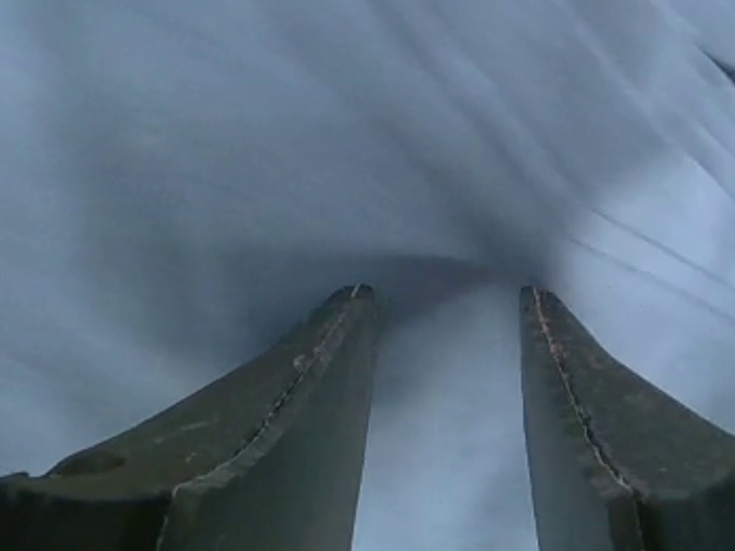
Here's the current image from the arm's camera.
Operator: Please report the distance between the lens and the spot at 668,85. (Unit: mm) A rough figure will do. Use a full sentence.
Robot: The camera is separated from the spot at 668,85 by 170 mm.
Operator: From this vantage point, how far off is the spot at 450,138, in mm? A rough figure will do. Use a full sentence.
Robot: The camera is separated from the spot at 450,138 by 162 mm.
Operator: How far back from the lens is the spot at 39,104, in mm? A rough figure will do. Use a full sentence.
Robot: The distance from the camera to the spot at 39,104 is 142 mm.
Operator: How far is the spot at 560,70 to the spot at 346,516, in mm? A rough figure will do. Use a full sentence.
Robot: The actual distance between the spot at 560,70 and the spot at 346,516 is close to 94 mm.
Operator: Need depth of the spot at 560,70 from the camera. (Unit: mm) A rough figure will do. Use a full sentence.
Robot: From the viewpoint of this photo, the spot at 560,70 is 162 mm away.
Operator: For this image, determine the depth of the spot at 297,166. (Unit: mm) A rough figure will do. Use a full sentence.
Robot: In this image, the depth of the spot at 297,166 is roughly 159 mm.
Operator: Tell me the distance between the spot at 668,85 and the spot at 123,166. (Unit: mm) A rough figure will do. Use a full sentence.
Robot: The straight-line distance between the spot at 668,85 and the spot at 123,166 is 111 mm.
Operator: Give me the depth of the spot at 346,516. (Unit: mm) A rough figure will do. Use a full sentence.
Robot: From the viewpoint of this photo, the spot at 346,516 is 132 mm away.
